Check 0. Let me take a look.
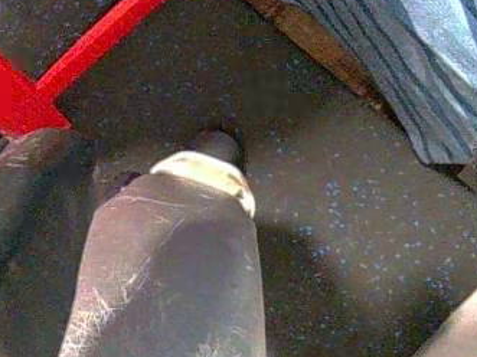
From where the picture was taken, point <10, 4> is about 0.62 m away.
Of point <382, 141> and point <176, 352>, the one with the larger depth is point <382, 141>.
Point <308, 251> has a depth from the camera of 0.64 m.
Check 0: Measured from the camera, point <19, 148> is 0.08 m away.
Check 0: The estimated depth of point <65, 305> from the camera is 0.08 m.
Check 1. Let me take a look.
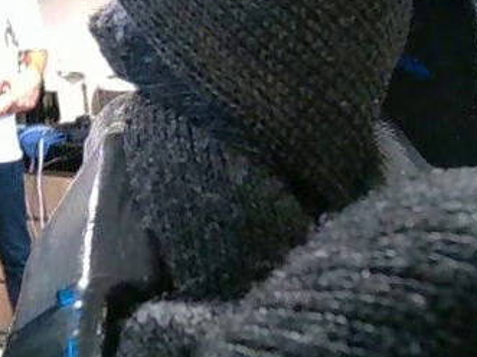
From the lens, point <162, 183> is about 0.06 m away.
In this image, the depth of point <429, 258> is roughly 0.07 m.
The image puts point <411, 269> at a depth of 0.07 m.
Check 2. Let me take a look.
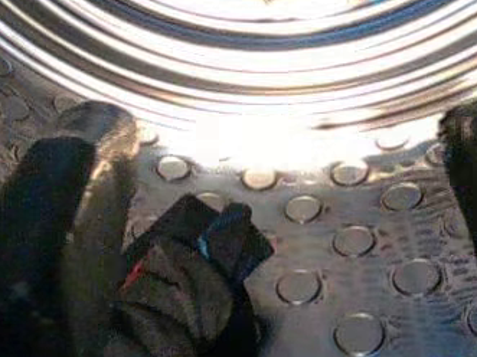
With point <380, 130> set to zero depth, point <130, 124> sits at -0.34 m.
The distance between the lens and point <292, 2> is 0.44 m.
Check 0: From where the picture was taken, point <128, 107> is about 0.63 m away.
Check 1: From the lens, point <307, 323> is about 0.07 m away.
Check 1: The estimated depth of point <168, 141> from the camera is 0.06 m.
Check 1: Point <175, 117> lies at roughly 0.06 m from the camera.
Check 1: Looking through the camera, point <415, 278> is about 0.07 m away.
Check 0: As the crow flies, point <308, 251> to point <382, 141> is 0.14 m.
